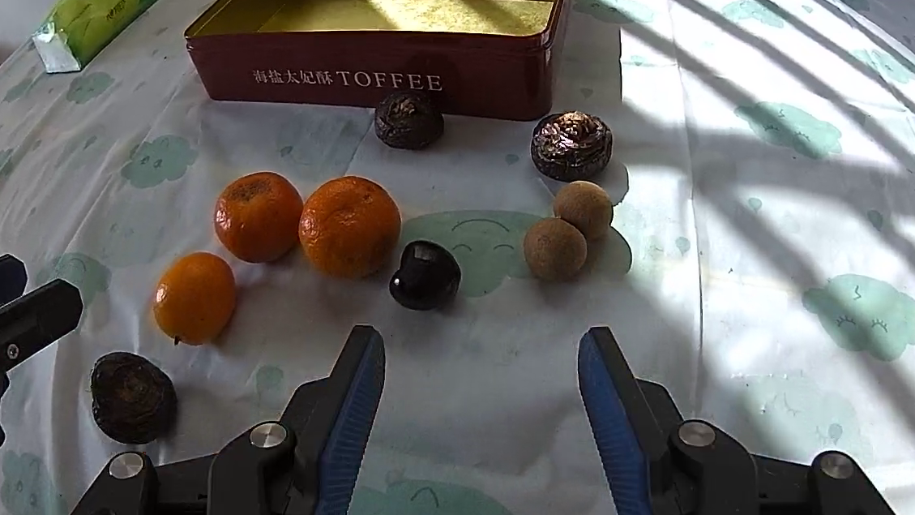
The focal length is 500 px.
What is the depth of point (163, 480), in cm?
6.4
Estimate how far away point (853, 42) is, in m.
0.308
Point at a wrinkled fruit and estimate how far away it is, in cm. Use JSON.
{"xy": [570, 145], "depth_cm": 21.9}
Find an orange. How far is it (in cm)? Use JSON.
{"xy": [350, 225], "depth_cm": 18.6}
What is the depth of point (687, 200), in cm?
21.9
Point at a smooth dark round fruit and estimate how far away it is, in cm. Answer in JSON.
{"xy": [426, 281], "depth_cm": 18.3}
